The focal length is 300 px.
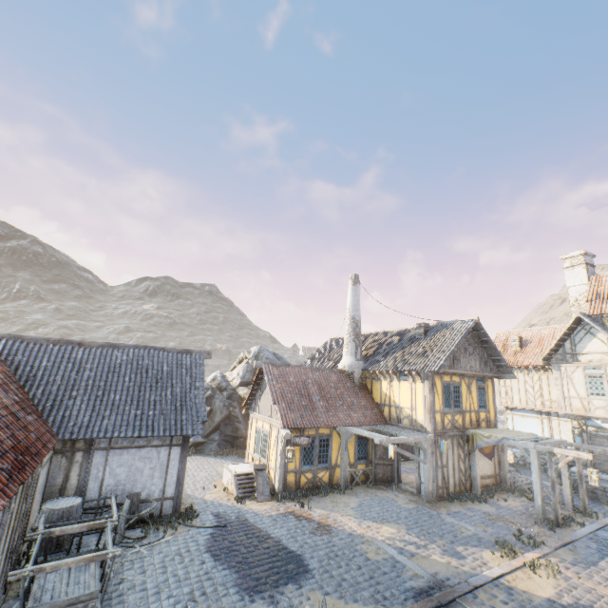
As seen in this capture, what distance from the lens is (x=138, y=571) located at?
26.3 ft

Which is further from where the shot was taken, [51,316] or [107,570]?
[51,316]

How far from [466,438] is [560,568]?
649cm

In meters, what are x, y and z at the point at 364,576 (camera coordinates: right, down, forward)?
(1.67, 7.51, 8.39)

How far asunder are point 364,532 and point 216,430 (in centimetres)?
1302

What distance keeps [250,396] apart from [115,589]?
10.1 m

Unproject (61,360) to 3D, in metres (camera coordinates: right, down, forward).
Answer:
(-8.73, 2.03, 10.94)

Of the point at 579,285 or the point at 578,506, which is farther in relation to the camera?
the point at 579,285

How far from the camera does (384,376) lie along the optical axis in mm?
17609

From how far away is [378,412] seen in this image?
17.2m

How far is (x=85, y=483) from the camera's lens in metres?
9.94

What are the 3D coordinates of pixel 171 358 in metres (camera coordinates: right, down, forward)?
(-5.66, 2.33, 12.99)

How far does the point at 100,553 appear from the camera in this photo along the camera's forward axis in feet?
22.5

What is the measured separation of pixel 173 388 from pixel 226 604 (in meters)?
7.05

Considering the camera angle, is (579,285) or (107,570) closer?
(107,570)

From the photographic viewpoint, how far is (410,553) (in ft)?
31.7

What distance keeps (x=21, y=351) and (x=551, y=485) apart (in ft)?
68.9

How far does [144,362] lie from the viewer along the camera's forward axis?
12.3m

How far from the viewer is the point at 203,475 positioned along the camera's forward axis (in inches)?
614

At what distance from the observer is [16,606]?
651 cm

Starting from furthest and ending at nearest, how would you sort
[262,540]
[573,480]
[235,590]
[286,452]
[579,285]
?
[579,285] > [573,480] > [286,452] > [262,540] > [235,590]

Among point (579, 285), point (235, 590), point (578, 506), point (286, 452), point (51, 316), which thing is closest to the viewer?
point (235, 590)

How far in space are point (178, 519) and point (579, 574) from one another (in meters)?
12.9
